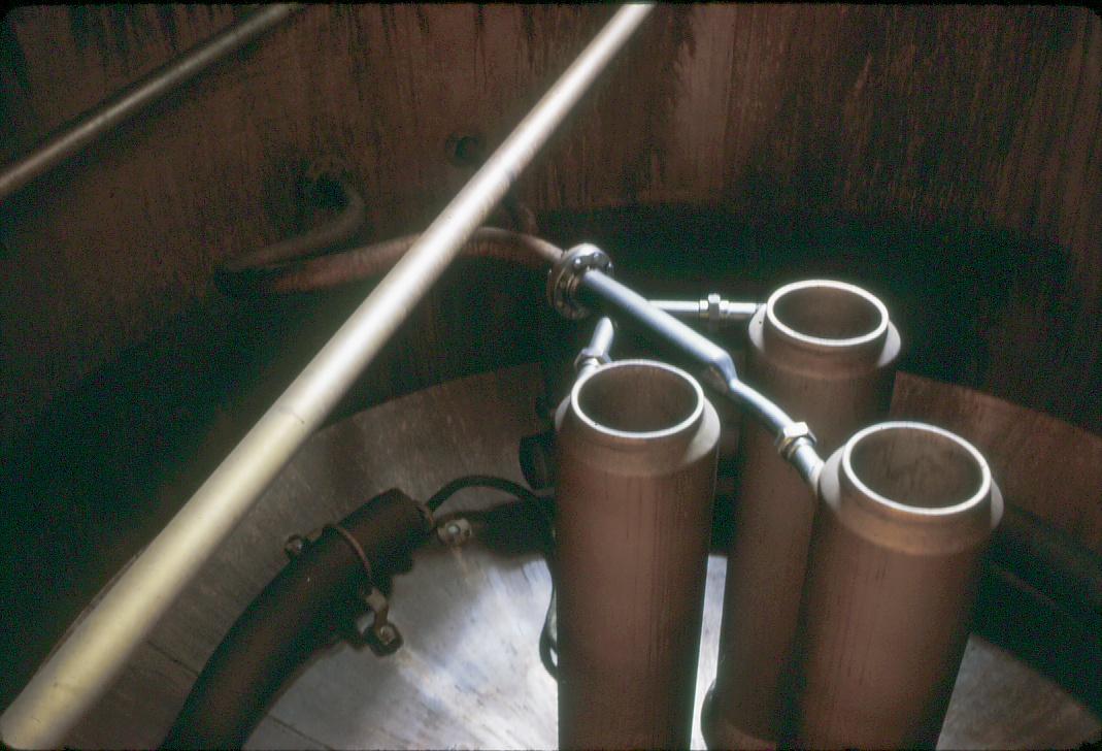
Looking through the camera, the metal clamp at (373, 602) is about 2.1m away.
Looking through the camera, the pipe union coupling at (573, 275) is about 2.0m away.
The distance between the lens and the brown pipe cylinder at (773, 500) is 1.8m.
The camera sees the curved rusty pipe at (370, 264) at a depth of 2.3m.
